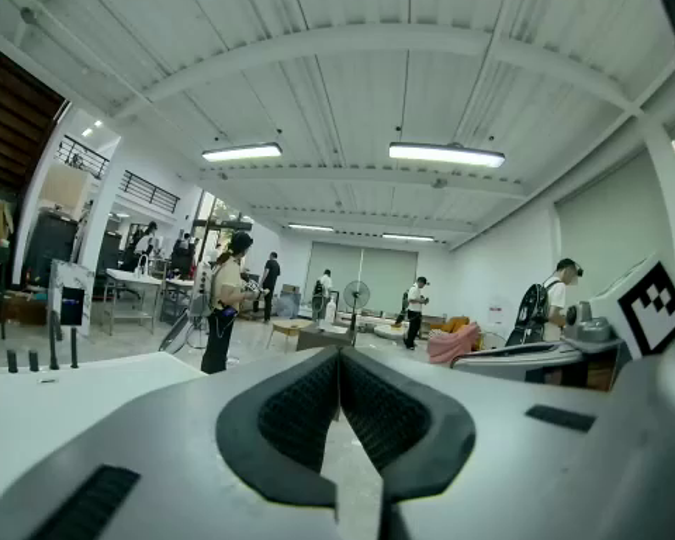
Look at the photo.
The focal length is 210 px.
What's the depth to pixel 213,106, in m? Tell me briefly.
The camera is 1.78 meters from pixel 213,106.

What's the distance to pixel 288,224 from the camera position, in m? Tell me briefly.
Roughly 4.94 meters from the viewpoint.

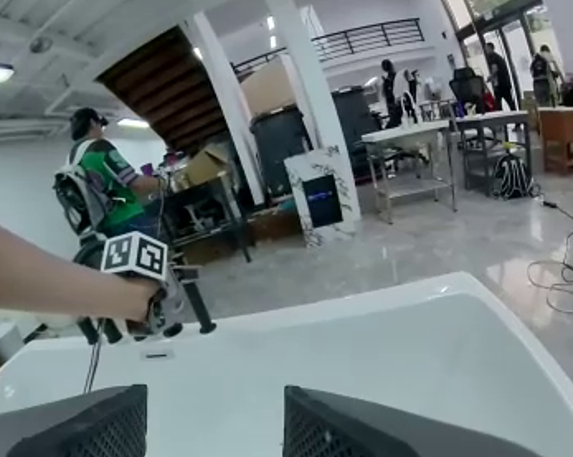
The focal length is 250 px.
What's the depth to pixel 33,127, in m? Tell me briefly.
The camera is 2.14 meters from pixel 33,127.

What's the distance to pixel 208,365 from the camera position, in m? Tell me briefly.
Roughly 0.43 meters from the viewpoint.

